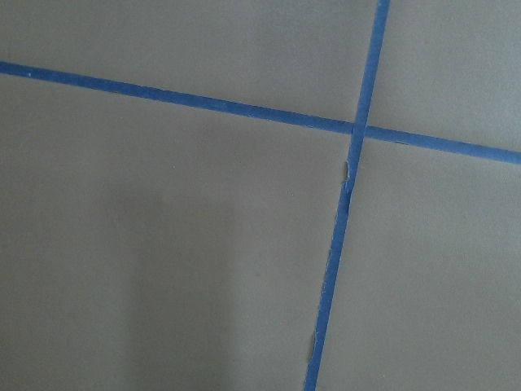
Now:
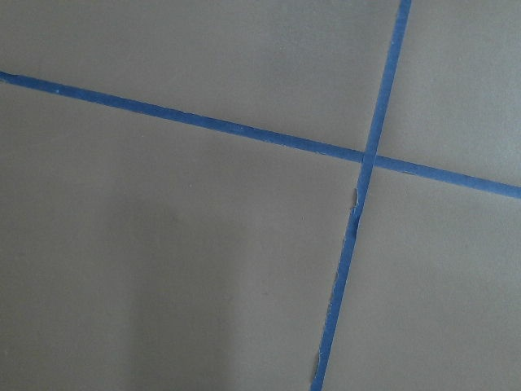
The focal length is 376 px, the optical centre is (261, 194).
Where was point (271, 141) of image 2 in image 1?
[255, 116]
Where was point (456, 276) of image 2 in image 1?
[454, 248]
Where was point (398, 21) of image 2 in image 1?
out of view
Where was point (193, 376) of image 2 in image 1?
[187, 362]
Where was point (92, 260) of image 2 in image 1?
[77, 248]
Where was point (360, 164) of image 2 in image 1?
[350, 136]
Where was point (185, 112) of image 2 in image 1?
[163, 89]
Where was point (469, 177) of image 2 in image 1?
[465, 144]
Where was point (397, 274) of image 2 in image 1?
[393, 249]
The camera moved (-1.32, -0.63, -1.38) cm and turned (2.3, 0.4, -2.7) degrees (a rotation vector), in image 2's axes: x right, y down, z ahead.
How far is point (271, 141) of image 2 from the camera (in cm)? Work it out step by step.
Match in image 1: (255, 116)
Lens distortion: small
Without the rotation = (255, 116) rotated by (-2.3, -0.4, 2.7) degrees = (256, 131)
Shift in x = 256 - 271 = -15 px
Pixels from centre = 256 - 261 = -5 px
Depth = (focal length * move right - pixels from centre * move ahead) / shift = (376 * (-1.32) - (-5) * (-1.38)) / (-15) = (-496.32 - 6.9) / (-15) = -503.22 / (-15) = 33.5 cm
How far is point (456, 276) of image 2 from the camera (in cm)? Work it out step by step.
Match in image 1: (454, 248)
Lens distortion: small
Without the rotation = (454, 248) rotated by (-2.3, -0.4, 2.7) degrees = (449, 272)
Shift in x = 449 - 456 = -7 px, too small to triangulate
Depth by eye ≈ 33.7 cm
